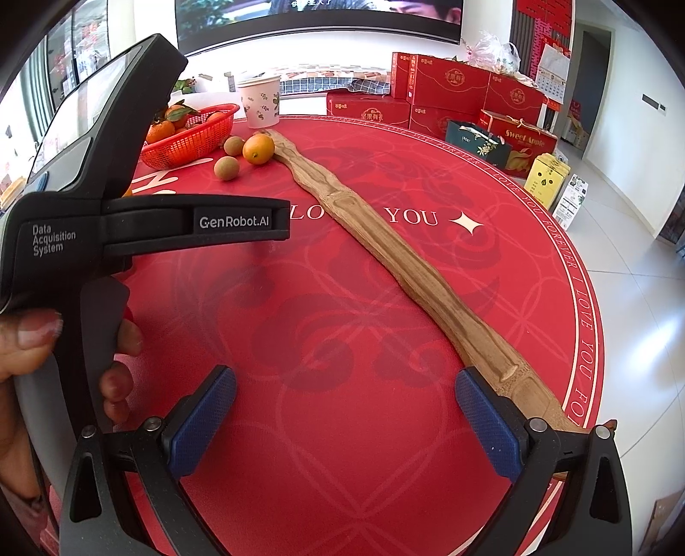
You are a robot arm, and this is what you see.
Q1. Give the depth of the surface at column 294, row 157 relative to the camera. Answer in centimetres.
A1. 23.8 centimetres.

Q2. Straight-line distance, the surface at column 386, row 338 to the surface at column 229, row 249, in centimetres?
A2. 11.9 centimetres.

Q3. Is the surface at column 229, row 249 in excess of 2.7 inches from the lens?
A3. Yes.

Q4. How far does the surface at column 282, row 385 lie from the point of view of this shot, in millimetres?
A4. 112 millimetres.

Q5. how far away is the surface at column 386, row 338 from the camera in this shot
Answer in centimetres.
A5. 12.7 centimetres.

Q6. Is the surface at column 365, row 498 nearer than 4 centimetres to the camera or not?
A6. No.

